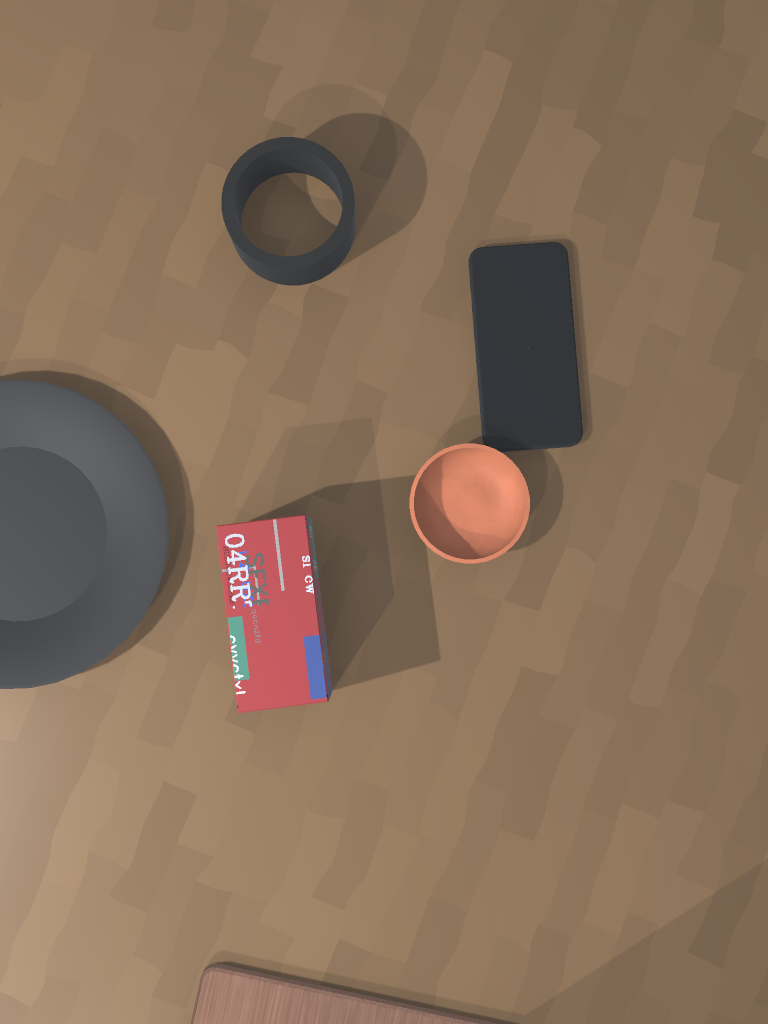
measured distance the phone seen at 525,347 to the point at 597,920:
16.3 inches
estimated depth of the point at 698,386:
33.0 inches
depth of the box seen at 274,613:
29.8 inches
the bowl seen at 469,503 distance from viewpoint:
32.6 inches
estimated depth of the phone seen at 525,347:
32.7 inches
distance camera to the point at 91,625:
32.1 inches
